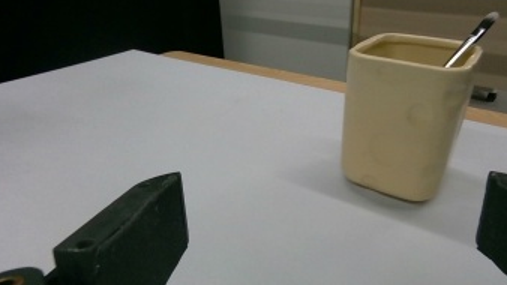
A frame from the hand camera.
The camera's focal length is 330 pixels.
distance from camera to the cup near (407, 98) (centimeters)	20.9
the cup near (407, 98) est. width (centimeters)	8.1
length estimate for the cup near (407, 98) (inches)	5.1
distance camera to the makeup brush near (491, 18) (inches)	9.0
